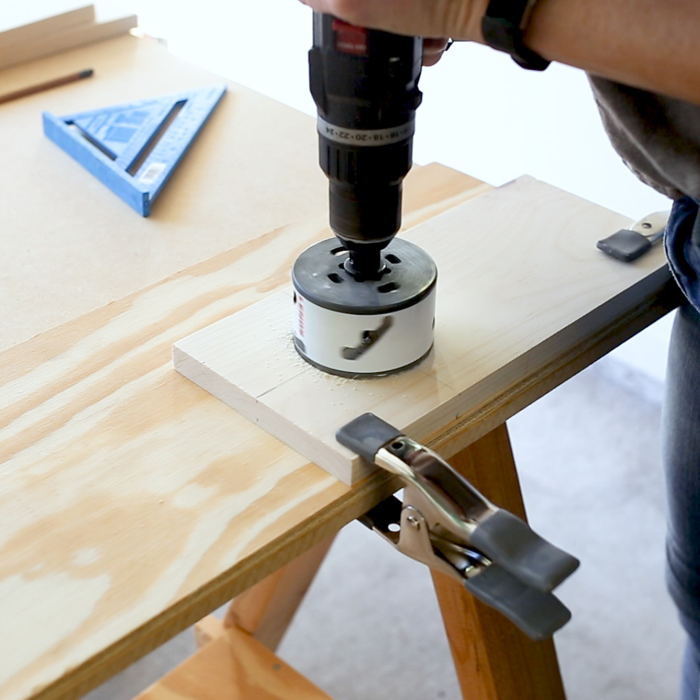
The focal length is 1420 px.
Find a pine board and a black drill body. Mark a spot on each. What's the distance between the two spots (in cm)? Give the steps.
Pine board: pixel (476, 334), depth ≈ 99.6 cm
Black drill body: pixel (363, 132), depth ≈ 87.4 cm
Gap across the image ≈ 14.5 cm
Depth gap = 99.6 - 87.4 = 12.2 cm
Total distance = sqrt(gap across the image^2 + depth gap^2) = sqrt(14.5^2 + 12.2^2) = 18.9 cm
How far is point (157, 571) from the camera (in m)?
0.823
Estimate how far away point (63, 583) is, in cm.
81.6
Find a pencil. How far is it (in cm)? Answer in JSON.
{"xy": [8, 97], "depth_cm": 136.1}
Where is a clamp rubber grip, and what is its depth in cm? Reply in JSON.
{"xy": [522, 551], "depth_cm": 80.4}
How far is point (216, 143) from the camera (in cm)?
128.5
